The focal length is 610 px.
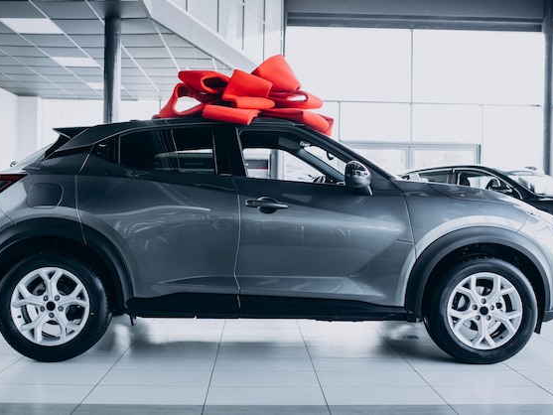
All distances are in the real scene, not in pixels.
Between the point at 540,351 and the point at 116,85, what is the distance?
26.2 feet

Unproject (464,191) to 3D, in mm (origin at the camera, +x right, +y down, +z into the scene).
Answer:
(1153, -101, 3755)

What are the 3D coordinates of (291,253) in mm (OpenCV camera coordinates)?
(87, 269, 3557)

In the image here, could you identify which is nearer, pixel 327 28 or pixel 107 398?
pixel 107 398

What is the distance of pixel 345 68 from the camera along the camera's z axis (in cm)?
1561

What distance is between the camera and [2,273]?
375cm

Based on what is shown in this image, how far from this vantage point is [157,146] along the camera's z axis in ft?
12.3

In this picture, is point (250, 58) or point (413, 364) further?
point (250, 58)

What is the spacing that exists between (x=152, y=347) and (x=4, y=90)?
16612mm

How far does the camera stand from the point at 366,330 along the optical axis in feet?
16.0

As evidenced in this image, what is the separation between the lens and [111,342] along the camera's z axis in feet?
14.1

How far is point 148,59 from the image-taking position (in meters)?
13.1

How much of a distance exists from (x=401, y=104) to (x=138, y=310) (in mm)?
13528

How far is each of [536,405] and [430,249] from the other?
102 centimetres

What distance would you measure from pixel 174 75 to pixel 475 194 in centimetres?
1208

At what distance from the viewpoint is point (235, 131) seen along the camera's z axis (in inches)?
147

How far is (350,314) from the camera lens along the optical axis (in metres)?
3.61

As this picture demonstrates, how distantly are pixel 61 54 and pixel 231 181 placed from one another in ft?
36.6

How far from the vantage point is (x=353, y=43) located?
1597cm

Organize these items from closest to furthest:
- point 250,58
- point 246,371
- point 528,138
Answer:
1. point 246,371
2. point 250,58
3. point 528,138

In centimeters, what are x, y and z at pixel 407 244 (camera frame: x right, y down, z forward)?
(77, 22, 360)

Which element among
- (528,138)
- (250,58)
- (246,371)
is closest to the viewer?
(246,371)
